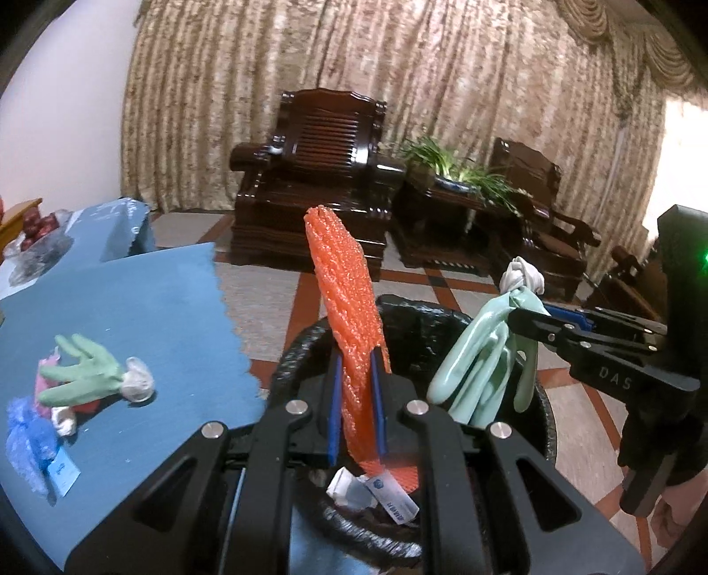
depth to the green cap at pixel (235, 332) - not found
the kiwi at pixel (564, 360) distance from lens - no kiwi in this image
black-lined trash bin position in the image - (425, 319)
lens-to-blue tablecloth at pixel (146, 310) distance - 323 millimeters
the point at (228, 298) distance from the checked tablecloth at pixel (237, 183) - not in this picture
lens-to-point at (519, 159) distance - 1697 millimeters
